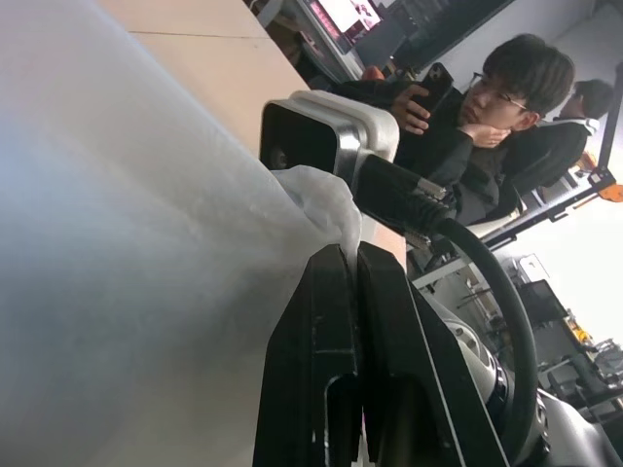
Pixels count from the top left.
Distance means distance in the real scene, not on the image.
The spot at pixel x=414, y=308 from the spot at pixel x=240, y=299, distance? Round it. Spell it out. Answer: Five centimetres
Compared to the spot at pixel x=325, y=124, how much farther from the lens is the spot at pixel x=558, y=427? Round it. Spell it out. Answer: Ten centimetres
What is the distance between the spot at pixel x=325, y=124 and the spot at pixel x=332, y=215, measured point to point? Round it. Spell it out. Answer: Four centimetres
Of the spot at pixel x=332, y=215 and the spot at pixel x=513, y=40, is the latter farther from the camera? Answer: Yes
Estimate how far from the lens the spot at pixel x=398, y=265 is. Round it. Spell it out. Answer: Eight centimetres
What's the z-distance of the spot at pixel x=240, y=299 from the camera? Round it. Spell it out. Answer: Ten centimetres
